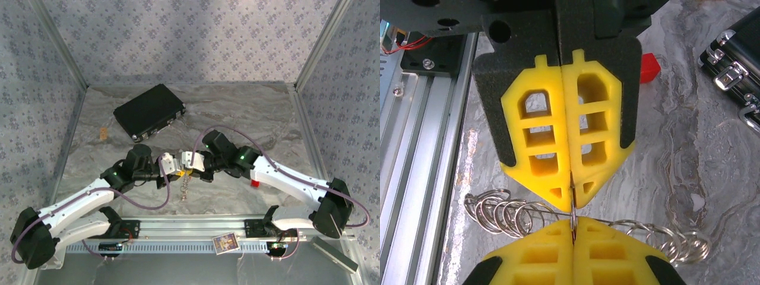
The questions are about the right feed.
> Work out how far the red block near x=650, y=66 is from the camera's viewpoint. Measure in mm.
Roughly 312 millimeters.
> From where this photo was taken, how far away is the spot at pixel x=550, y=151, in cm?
Roughly 8.4 centimeters.
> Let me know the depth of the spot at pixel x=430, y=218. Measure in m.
Roughly 0.244 meters.
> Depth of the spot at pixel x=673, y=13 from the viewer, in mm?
Roughly 399 millimeters.
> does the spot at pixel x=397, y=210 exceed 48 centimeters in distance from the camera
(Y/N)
N.
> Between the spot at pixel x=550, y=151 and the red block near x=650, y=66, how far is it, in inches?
Roughly 10.9 inches.
